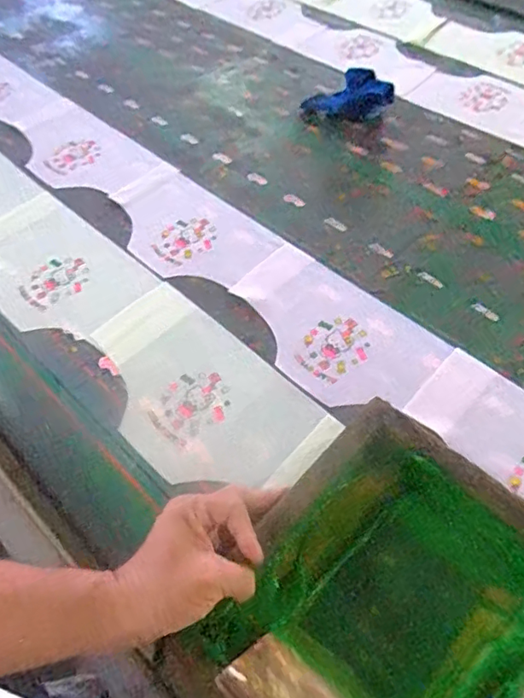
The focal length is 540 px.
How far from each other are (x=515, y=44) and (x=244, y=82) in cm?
53.3

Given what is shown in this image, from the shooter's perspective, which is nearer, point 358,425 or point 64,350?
point 358,425

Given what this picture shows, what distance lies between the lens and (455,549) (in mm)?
482

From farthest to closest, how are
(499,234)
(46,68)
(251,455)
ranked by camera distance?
(46,68), (499,234), (251,455)

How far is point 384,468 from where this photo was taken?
505mm

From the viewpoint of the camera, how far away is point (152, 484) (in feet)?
1.764

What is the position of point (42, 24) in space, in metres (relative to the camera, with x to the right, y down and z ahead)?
(-0.505, -0.745, 1.233)

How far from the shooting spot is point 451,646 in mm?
449

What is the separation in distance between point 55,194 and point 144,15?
0.647 metres

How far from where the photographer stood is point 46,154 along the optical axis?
2.924 ft

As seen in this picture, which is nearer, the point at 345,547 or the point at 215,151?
the point at 345,547

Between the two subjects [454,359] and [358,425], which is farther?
[454,359]

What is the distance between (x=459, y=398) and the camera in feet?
1.902

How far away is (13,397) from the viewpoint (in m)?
0.616

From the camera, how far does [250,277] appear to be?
2.269 feet

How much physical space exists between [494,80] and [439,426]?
74.6 cm

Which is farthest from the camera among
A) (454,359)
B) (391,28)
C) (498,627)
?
(391,28)

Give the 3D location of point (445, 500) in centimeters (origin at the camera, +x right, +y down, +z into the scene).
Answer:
(16.8, 13.9, 49.3)

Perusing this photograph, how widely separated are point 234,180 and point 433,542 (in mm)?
591

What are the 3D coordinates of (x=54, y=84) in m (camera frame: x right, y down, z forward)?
(-0.404, -0.515, 1.044)

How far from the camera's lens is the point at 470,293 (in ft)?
2.183

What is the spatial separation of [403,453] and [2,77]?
1.020m

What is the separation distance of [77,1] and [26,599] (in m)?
1.356
